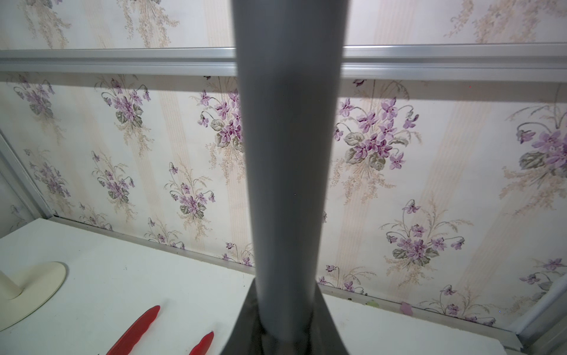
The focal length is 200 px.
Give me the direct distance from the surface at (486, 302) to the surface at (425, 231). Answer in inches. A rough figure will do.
7in.
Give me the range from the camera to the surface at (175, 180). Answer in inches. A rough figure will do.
18in.
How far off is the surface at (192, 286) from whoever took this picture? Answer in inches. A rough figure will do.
16in.
